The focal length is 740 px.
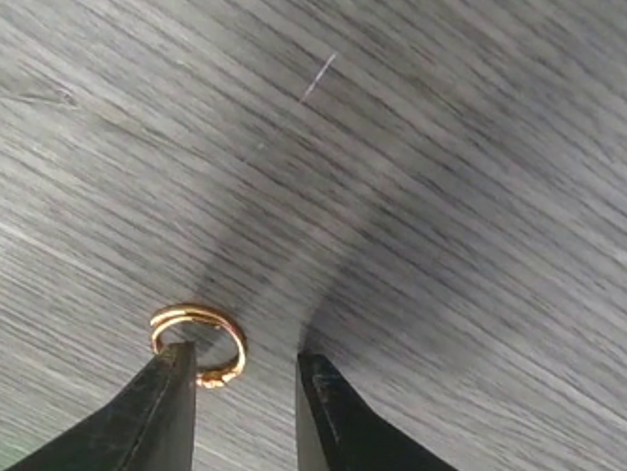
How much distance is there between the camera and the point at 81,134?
12.3 centimetres

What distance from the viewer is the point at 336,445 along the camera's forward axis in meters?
0.093

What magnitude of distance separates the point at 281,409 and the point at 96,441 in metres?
0.075

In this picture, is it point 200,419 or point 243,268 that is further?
point 200,419

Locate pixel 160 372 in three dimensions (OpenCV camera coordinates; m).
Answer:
(-0.026, 0.023, 0.124)

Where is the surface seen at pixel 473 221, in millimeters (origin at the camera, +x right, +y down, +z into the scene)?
(26, -2, 126)

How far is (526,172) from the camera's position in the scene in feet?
0.391

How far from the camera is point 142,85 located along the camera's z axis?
0.116 meters

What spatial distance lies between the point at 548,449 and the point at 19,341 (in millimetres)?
118

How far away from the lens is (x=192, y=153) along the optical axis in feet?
0.405

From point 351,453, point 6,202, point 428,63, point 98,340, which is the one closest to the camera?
point 351,453

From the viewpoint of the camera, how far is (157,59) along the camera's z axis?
0.113m

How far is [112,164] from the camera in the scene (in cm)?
12.6

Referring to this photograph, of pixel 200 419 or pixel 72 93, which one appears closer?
pixel 72 93

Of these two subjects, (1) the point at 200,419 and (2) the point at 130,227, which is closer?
(2) the point at 130,227

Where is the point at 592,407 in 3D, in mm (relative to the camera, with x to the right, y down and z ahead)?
(56, 35, 150)

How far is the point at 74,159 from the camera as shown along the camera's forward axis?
0.415 ft

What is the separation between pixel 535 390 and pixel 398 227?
0.049 metres

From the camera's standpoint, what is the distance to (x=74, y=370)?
6.36 inches

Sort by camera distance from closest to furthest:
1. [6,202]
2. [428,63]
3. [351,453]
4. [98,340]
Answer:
[351,453], [428,63], [6,202], [98,340]

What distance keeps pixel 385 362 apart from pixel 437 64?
0.208 feet

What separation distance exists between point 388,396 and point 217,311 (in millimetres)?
41
